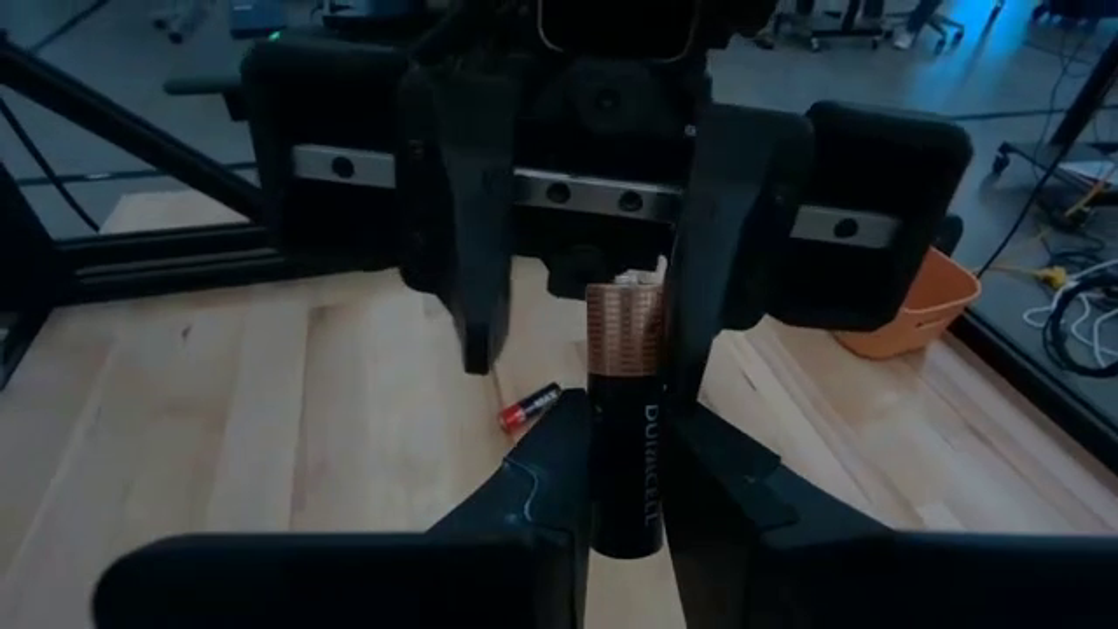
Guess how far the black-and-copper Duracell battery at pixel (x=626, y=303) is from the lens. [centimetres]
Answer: 9 centimetres.
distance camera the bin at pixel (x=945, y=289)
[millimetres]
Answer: 460 millimetres.
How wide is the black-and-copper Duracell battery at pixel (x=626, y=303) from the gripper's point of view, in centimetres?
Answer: 1 centimetre.
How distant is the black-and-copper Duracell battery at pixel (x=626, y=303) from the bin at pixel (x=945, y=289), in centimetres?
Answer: 47 centimetres.
